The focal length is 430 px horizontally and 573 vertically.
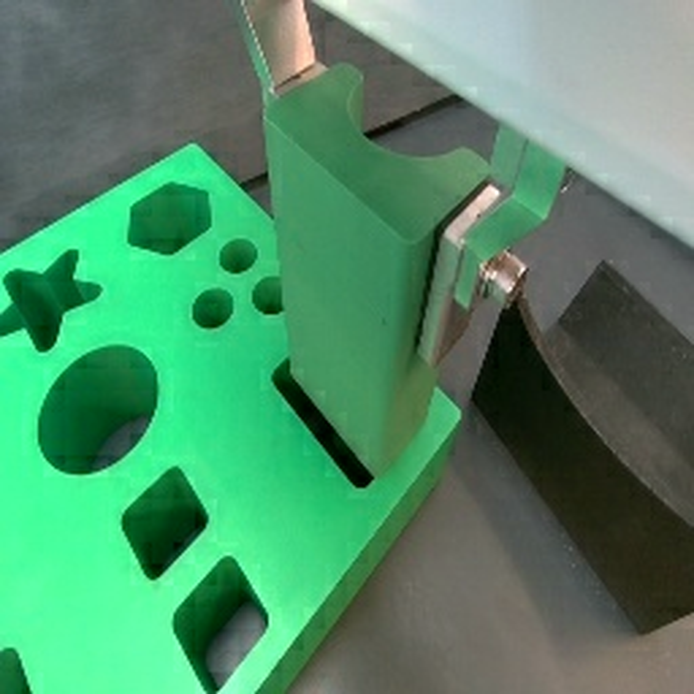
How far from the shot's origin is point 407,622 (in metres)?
0.201

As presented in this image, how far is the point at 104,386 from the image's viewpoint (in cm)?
22.5

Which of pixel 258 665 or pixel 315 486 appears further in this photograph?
pixel 315 486

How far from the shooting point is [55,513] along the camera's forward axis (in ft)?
0.563

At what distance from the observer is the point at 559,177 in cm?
8.9

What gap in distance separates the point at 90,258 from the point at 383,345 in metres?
0.194

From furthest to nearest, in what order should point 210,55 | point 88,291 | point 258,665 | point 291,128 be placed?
point 210,55, point 88,291, point 258,665, point 291,128

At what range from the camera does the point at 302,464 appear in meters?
0.184

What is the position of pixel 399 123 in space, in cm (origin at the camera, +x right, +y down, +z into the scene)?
(5.8, -16.2, 40.3)

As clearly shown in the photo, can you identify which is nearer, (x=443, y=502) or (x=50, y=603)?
(x=50, y=603)

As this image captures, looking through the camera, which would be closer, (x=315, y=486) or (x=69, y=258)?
(x=315, y=486)

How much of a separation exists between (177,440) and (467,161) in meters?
0.146

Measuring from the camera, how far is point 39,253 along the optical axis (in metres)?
0.242

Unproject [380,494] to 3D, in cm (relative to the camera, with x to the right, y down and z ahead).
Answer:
(1.8, 4.6, 17.9)

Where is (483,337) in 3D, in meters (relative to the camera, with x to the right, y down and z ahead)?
(0.097, -0.006, 0.283)

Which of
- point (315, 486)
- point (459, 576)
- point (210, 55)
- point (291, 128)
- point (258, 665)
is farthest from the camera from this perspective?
point (210, 55)

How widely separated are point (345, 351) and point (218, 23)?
0.276 meters

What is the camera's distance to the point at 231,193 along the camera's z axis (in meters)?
0.271

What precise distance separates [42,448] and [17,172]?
0.179 m

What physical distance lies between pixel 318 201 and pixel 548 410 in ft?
0.478

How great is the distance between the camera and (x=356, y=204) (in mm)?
113

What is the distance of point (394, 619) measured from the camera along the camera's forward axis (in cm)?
20.1

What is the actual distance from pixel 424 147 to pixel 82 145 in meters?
0.276
